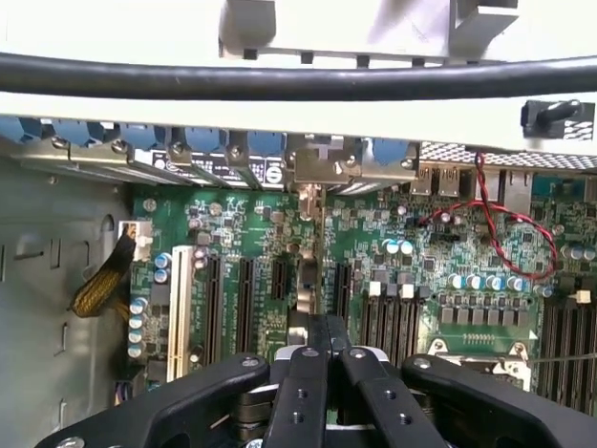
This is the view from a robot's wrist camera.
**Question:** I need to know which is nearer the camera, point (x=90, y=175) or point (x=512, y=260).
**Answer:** Point (x=90, y=175)

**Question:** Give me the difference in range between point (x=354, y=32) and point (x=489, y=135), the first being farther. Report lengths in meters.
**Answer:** 0.164 meters

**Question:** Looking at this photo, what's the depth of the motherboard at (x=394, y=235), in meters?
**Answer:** 0.247 meters

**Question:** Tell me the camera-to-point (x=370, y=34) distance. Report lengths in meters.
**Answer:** 0.259 meters

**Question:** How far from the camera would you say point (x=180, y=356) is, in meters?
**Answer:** 0.229 meters

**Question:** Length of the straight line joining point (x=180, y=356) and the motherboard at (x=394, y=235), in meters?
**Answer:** 0.156 meters

